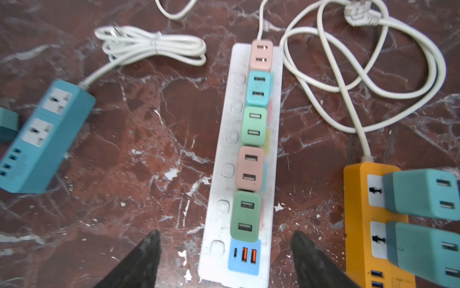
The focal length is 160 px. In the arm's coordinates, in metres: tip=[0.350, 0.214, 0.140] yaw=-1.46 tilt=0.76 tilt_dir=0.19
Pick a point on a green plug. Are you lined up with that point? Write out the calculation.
Green plug: at (245, 215)
Spot straight below the gripper: (228, 218)
Error right in the image ≈ 0.016 m
Error up in the image ≈ 0.005 m
Image right, in the arm's axes = (cos(yaw), sin(yaw)) = (cos(-1.46), sin(-1.46)) = (0.111, -0.994)
Image up, in the arm's axes = (-sin(yaw), cos(yaw)) = (0.994, 0.111)
Move = error right * image right + error up * image up = 0.016 * (0.111, -0.994) + 0.005 * (0.994, 0.111) = (0.007, -0.015) m
Target = tip + move = (0.350, 0.214) + (0.007, -0.015) = (0.357, 0.199) m
Length of the move = sqrt(0.007^2 + (-0.015)^2) = 0.017 m
Lined up (within 0.02 m)? 0.017 < 0.02, so yes
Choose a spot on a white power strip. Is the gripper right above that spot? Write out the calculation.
White power strip: at (228, 153)
Spot straight below the gripper: (228, 218)
Error right in the image ≈ 0.000 m
Error up in the image ≈ 0.069 m
Image right, in the arm's axes = (cos(yaw), sin(yaw)) = (cos(-1.46), sin(-1.46)) = (0.111, -0.994)
Image up, in the arm's axes = (-sin(yaw), cos(yaw)) = (0.994, 0.111)
Move = error right * image right + error up * image up = 0.000 * (0.111, -0.994) + 0.069 * (0.994, 0.111) = (0.069, 0.008) m
Target = tip + move = (0.350, 0.214) + (0.069, 0.008) = (0.419, 0.222) m
Length of the move = sqrt(0.069^2 + 0.008^2) = 0.069 m
Lined up (within 0.02 m)? 0.069 >= 0.02, so no
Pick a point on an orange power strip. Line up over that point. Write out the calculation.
Orange power strip: at (368, 224)
Spot straight below the gripper: (228, 218)
Error right in the image ≈ 0.157 m
Error up in the image ≈ -0.008 m
Image right, in the arm's axes = (cos(yaw), sin(yaw)) = (cos(-1.46), sin(-1.46)) = (0.111, -0.994)
Image up, in the arm's axes = (-sin(yaw), cos(yaw)) = (0.994, 0.111)
Move = error right * image right + error up * image up = 0.157 * (0.111, -0.994) + (-0.008) * (0.994, 0.111) = (0.009, -0.157) m
Target = tip + move = (0.350, 0.214) + (0.009, -0.157) = (0.359, 0.057) m
Length of the move = sqrt(0.009^2 + (-0.157)^2) = 0.157 m
Lined up to begin with (within 0.02 m)? 0.157 >= 0.02, so no
